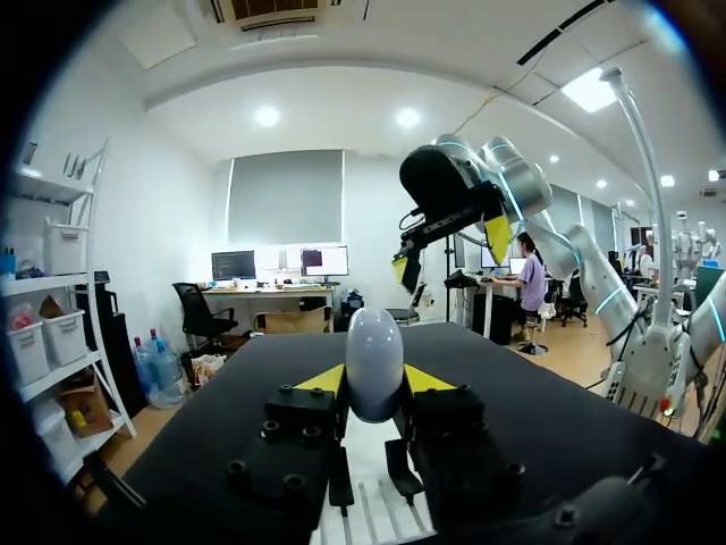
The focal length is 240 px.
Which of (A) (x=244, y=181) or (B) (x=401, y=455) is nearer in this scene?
(B) (x=401, y=455)

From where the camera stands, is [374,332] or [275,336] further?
[275,336]

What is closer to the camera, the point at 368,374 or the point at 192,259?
the point at 368,374

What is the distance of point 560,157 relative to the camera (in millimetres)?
2257

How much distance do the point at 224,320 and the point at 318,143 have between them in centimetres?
224.7

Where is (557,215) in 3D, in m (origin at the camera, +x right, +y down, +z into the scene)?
(3.109, -1.050, 3.073)

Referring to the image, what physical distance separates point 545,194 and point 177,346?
2.86 m

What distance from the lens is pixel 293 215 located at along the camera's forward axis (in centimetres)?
266.6

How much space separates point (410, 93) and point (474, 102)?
2.043 ft

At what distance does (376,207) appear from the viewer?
276.3cm

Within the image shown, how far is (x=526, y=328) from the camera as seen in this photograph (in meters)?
2.27

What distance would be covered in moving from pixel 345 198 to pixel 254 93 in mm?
1617

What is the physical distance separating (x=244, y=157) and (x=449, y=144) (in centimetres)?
321.5

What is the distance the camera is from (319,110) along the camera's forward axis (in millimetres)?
1864

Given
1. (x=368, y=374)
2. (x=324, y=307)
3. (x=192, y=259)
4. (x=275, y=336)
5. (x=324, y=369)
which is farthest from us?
(x=192, y=259)

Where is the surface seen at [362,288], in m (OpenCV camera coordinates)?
(-0.135, 0.136, 2.753)

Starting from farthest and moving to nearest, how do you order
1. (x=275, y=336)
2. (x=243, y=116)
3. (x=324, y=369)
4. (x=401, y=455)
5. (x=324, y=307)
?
(x=243, y=116) → (x=324, y=307) → (x=275, y=336) → (x=324, y=369) → (x=401, y=455)

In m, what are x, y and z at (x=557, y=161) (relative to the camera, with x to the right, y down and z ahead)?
(2.675, -1.682, 2.409)

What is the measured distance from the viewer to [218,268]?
230.3 cm

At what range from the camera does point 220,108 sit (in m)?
1.46

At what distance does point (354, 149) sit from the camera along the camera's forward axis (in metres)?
2.73

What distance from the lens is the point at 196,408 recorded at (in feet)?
0.87

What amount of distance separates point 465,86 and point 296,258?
2511 millimetres
